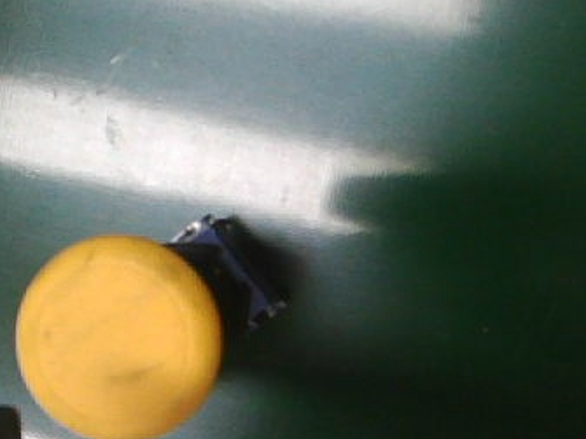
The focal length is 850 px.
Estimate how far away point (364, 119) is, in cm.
21.7
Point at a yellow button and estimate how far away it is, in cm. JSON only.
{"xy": [118, 336], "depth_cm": 14.3}
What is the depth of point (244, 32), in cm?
22.0
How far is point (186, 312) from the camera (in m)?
0.142
